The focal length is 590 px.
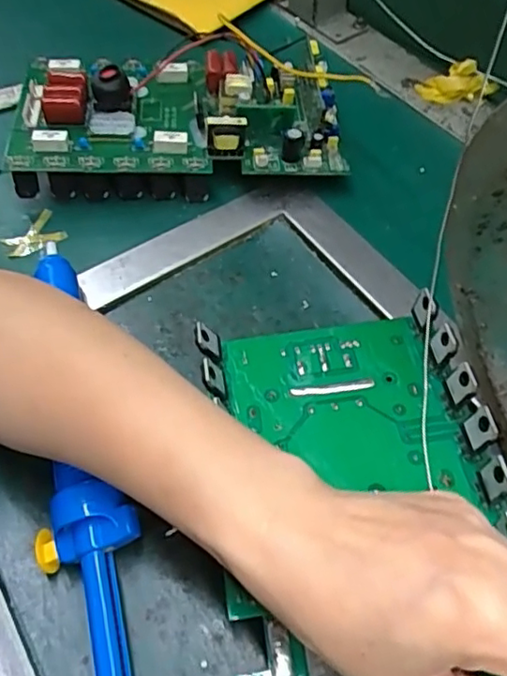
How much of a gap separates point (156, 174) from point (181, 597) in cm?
25.2

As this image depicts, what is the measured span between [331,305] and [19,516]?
207 millimetres

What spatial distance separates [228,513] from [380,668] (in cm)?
6.5

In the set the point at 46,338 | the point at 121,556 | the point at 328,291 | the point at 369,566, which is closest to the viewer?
the point at 369,566

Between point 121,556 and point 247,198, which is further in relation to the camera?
point 247,198

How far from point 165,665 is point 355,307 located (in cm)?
21.5

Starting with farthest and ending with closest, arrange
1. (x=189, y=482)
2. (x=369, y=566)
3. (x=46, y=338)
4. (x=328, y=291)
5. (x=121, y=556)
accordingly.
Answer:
(x=328, y=291) > (x=121, y=556) > (x=46, y=338) > (x=189, y=482) > (x=369, y=566)

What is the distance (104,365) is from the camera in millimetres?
243

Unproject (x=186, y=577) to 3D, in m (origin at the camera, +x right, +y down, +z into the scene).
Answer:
(-0.032, 0.111, 0.284)

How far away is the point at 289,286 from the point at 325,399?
9.5cm

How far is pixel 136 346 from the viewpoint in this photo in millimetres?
253

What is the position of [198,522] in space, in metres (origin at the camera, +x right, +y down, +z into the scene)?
(-0.020, 0.065, 0.213)

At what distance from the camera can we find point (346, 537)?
0.661ft

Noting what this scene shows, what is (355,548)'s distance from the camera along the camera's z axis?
19.8 centimetres

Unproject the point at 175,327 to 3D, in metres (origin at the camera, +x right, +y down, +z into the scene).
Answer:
(-0.047, -0.006, 0.358)

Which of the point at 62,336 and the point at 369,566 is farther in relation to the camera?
the point at 62,336

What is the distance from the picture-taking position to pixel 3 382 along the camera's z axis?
0.804ft

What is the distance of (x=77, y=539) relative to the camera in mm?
271

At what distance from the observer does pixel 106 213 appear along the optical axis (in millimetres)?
401

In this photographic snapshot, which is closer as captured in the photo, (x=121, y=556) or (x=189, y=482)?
(x=189, y=482)

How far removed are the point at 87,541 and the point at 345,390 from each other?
0.464 feet

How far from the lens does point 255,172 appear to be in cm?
39.4

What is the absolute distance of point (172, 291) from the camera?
0.367 meters
